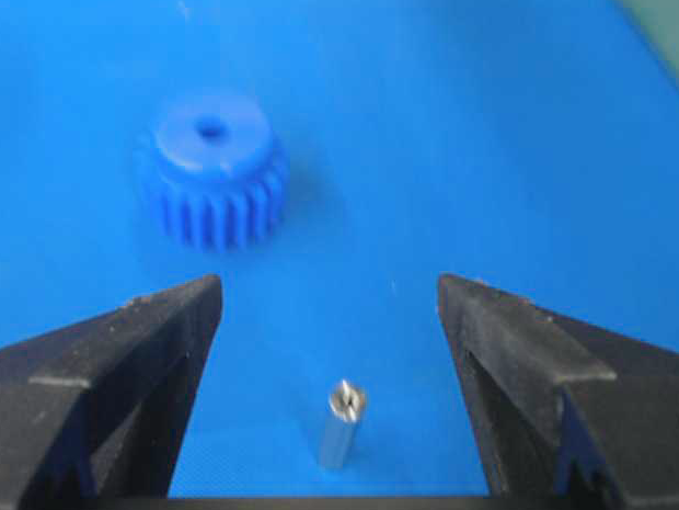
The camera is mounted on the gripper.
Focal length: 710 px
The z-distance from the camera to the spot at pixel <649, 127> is 16 inches.
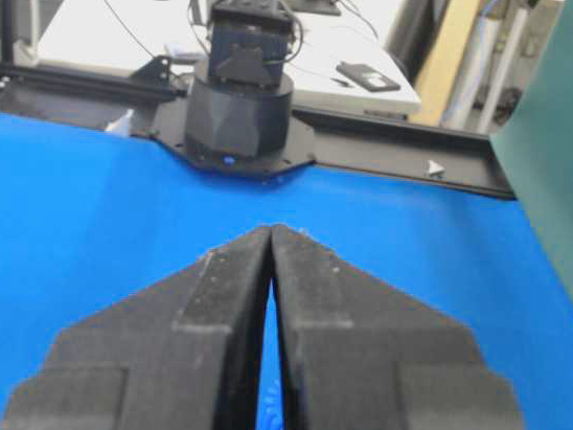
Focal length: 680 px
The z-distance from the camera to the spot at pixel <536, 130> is 28 inches.
